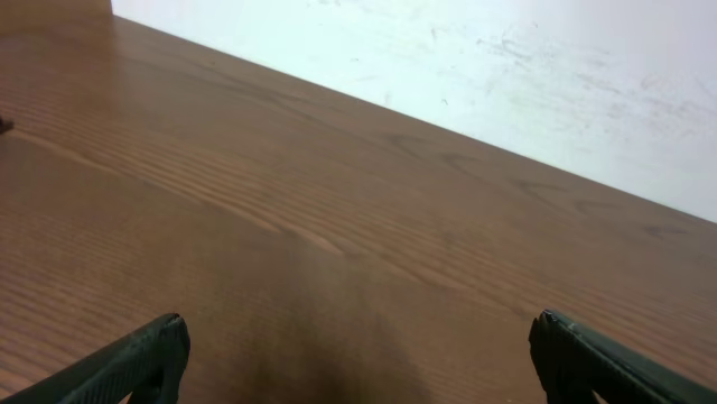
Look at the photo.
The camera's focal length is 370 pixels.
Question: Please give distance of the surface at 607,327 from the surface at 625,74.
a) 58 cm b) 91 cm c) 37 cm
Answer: c

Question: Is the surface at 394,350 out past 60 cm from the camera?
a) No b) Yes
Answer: a

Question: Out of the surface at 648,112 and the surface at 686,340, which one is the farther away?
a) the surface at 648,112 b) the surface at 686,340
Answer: a

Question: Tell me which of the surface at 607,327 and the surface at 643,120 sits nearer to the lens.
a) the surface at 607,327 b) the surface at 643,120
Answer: a

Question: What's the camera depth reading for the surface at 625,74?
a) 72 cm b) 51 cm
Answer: b

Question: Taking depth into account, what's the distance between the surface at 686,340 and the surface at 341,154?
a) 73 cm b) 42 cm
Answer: b

